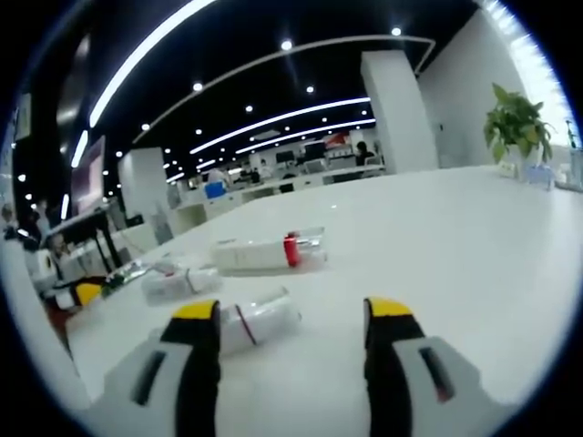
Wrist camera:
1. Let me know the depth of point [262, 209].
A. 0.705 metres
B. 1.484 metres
A.
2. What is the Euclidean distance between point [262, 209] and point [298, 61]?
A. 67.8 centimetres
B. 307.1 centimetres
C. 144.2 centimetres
B.
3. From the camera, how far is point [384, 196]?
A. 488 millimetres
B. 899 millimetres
A.
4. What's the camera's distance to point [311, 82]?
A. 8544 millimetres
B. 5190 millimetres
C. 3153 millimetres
C.
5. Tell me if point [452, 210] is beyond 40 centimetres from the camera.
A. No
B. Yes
A.
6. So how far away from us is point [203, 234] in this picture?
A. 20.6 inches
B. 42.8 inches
A.
